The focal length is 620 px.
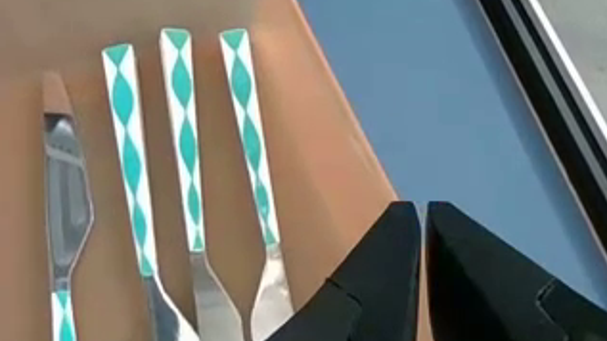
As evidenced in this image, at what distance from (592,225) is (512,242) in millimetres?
48

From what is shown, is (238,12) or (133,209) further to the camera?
(238,12)

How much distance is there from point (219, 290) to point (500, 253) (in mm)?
209

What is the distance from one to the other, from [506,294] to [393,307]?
0.014 m

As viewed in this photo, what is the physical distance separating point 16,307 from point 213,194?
0.092 metres

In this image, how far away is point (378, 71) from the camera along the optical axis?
34.8 centimetres

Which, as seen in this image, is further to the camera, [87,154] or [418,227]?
[87,154]

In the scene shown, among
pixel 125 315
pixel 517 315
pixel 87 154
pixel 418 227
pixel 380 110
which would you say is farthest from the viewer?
pixel 380 110

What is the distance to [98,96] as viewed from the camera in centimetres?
32.0

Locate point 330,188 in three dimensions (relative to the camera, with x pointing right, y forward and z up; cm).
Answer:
(1.3, 29.2, -0.8)

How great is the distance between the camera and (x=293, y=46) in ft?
0.941

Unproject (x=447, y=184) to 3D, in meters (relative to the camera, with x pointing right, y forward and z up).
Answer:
(0.074, 0.316, -0.007)

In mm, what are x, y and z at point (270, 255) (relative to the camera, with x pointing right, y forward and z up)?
(-14, 288, -38)

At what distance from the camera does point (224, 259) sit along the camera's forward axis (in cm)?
28.6

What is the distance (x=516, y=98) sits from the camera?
0.348m

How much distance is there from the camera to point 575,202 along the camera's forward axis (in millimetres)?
319

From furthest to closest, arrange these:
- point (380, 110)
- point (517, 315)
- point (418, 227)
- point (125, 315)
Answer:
1. point (380, 110)
2. point (125, 315)
3. point (418, 227)
4. point (517, 315)

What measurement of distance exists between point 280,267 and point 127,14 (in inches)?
5.75

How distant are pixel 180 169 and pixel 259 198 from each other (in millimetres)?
39

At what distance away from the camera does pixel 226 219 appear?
29.5 cm

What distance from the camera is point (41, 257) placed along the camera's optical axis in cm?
28.0

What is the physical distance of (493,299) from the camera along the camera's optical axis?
7.0 centimetres

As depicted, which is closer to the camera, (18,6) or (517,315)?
(517,315)
